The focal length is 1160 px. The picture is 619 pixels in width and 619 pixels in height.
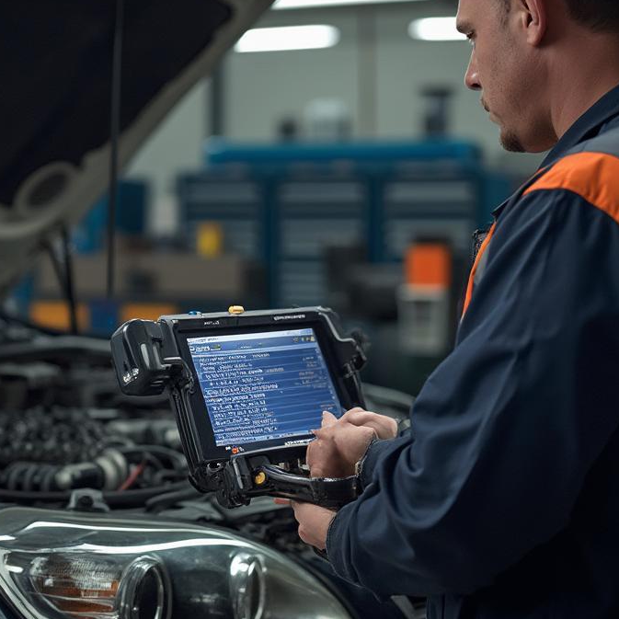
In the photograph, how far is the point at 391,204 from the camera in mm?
7735

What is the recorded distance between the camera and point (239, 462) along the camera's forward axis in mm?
1380

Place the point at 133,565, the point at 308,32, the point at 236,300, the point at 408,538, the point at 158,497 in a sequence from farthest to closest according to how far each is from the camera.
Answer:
the point at 308,32 > the point at 236,300 > the point at 158,497 > the point at 133,565 > the point at 408,538

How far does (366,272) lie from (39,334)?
12.9ft

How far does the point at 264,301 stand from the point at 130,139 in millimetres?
4684

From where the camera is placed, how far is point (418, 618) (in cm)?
183

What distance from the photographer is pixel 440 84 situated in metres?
14.3

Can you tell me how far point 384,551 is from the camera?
3.63ft

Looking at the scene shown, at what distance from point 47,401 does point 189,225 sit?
5.74 meters

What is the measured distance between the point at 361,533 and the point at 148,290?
20.6 feet

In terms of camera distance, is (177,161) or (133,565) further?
(177,161)

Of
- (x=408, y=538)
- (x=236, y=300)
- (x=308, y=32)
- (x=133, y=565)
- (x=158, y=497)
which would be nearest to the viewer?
(x=408, y=538)

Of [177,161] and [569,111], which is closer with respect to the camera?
[569,111]

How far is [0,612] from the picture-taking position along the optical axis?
1.53m

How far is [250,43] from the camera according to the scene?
47.7 feet

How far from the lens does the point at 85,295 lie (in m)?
7.45

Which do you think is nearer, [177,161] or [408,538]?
[408,538]

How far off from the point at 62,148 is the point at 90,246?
6.31 m

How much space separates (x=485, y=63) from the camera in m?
1.20

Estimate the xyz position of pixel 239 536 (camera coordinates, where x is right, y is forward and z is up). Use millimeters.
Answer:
(-107, 1775, -345)

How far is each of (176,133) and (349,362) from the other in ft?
46.7

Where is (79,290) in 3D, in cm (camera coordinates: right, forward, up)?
(-151, 755, 13)

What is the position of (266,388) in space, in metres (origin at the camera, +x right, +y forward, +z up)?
(-0.06, 1.51, -0.10)
